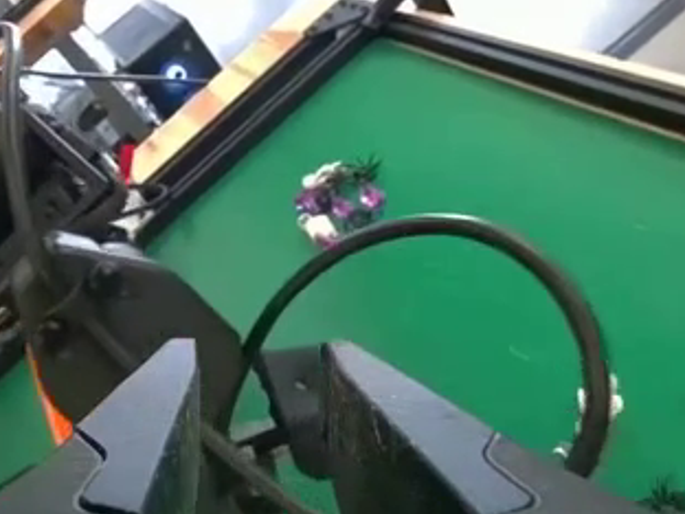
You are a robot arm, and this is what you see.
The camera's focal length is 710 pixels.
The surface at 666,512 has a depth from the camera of 13.4 in.
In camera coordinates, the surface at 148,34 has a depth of 85.0 in.
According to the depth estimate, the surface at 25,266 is 8.3 in from the camera.
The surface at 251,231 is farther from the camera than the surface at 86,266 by 15.9 in.
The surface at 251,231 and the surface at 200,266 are 2.1 in apart.
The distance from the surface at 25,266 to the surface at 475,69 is 18.6 in.
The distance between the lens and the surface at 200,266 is 24.3 in.
